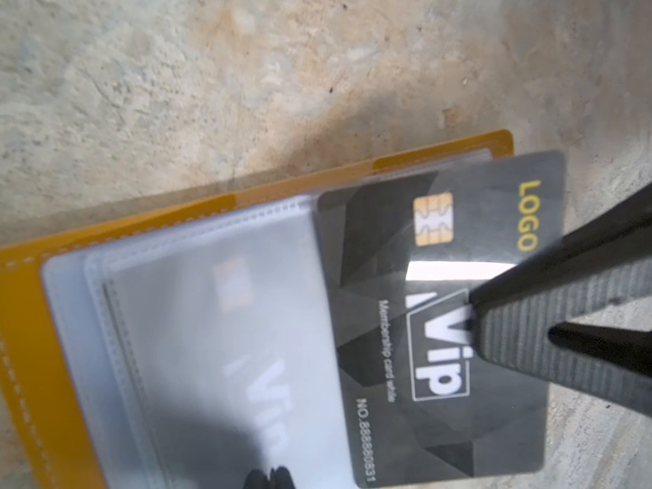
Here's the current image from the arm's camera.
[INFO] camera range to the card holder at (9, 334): 65 mm
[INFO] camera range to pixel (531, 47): 154 mm
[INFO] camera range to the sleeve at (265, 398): 95 mm
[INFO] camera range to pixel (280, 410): 98 mm
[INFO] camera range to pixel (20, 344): 66 mm
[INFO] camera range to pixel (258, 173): 94 mm
